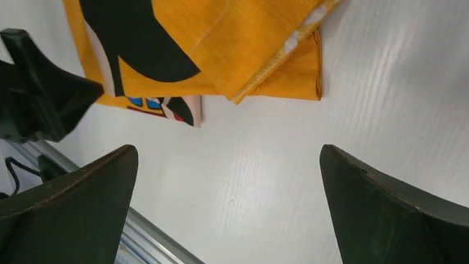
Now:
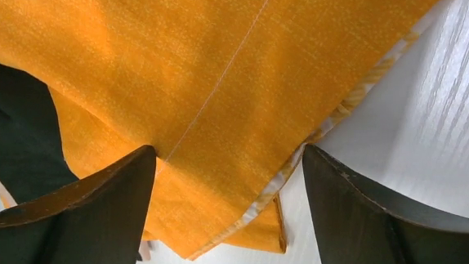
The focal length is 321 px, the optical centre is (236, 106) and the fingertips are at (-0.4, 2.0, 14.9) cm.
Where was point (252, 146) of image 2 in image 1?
out of view
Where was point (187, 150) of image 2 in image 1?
out of view
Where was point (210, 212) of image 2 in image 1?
[259, 42]
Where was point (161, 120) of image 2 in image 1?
out of view
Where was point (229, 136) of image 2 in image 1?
out of view
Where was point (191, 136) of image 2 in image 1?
out of view
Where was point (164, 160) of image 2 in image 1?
out of view
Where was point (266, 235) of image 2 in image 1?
[305, 79]
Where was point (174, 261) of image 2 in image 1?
[222, 127]
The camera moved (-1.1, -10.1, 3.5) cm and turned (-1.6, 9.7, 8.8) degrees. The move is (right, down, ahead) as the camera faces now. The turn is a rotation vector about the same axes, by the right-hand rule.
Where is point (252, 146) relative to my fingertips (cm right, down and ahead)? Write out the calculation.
Same point in image 1: out of view, so can't triangulate
Estimated depth: about 15.1 cm
Right of the camera = (x - centre x) * depth / focal length = (252 - 236) * 15.1 / 321 = 0.8 cm
Down from the camera = (y - centre y) * depth / focal length = (146 - 106) * 15.1 / 321 = 1.9 cm
Offset = (right, down, depth) - fingertips = (0.8, 1.9, 15.1) - (-0.4, 2.0, 14.9) = (1.2, -0.1, 0.2) cm
Between the fingers? yes
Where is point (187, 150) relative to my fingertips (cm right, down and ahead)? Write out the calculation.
Same point in image 1: out of view, so can't triangulate
Estimated depth: about 15.7 cm
Right of the camera = (x - centre x) * depth / focal length = (187 - 236) * 15.7 / 321 = -2.4 cm
Down from the camera = (y - centre y) * depth / focal length = (150 - 106) * 15.7 / 321 = 2.2 cm
Offset = (right, down, depth) - fingertips = (-2.4, 2.2, 15.7) - (-0.4, 2.0, 14.9) = (-2.0, 0.2, 0.8) cm
Between the fingers? yes
